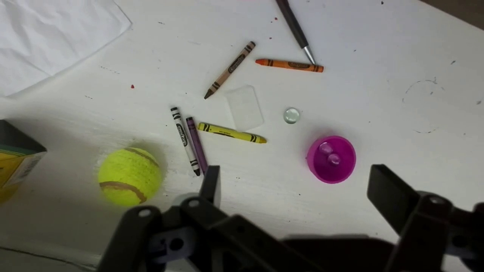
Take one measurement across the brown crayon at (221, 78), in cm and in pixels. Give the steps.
True span: about 9.2 cm
Opposite edges: (204, 98), (253, 42)
Apparent span = sqrt((253 - 204)^2 + (98 - 42)^2) = 74 px
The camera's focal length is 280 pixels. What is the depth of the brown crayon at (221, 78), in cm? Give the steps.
Distance from the camera = focal length * true span / apparent span = 280 * 9.2 / 74 = 34.8 cm
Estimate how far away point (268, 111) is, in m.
0.361
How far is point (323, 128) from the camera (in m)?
0.374
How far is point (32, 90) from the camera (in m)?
0.312
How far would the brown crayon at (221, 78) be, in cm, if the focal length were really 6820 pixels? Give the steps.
Distance from the camera = focal length * true span / apparent span = 6820 * 9.2 / 74 = 847.9 cm
